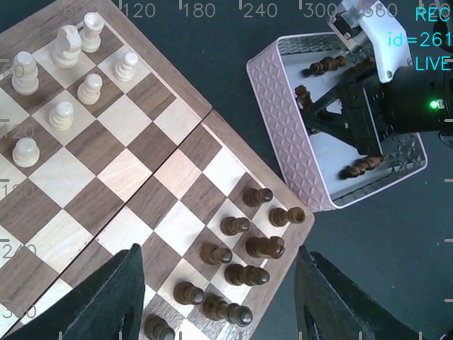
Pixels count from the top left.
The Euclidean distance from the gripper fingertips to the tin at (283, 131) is 25.8 centimeters.
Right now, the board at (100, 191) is 17.1 centimeters from the gripper tips.
